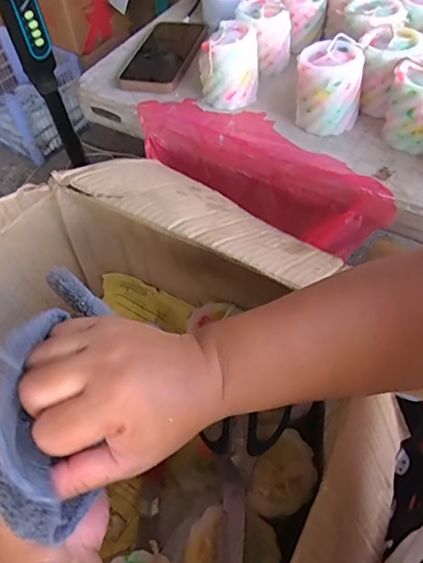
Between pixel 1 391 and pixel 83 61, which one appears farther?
pixel 83 61

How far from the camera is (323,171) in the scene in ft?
1.70

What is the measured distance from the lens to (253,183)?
57.2 centimetres

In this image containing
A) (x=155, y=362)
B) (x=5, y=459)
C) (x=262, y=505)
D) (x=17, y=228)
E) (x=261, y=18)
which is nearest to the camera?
(x=5, y=459)

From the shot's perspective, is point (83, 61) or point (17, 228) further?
point (83, 61)

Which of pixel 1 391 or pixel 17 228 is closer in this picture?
pixel 1 391

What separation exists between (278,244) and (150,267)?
0.451ft

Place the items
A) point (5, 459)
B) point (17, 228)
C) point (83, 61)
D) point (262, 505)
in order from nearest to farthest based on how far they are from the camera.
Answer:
point (5, 459), point (262, 505), point (17, 228), point (83, 61)

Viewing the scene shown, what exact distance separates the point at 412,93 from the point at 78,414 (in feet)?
1.38

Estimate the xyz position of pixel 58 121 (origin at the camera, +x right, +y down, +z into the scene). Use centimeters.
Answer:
(-36.8, -38.5, 117.6)

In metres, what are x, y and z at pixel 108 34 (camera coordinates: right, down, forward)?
(-0.361, -0.869, 1.715)

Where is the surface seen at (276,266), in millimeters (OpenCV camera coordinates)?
(54, -13, 406)

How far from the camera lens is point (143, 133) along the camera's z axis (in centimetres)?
62.6

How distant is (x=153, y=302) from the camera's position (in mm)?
553

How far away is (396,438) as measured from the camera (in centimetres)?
42.5

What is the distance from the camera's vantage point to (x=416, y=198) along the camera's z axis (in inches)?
18.54

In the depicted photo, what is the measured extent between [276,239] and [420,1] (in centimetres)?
35.2

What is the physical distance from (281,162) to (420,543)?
389mm

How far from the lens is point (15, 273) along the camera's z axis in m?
0.52

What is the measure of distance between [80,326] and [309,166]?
1.122 ft

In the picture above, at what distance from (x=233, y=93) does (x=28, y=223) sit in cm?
27.8

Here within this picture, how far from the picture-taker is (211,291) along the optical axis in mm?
488

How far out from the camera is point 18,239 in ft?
1.62
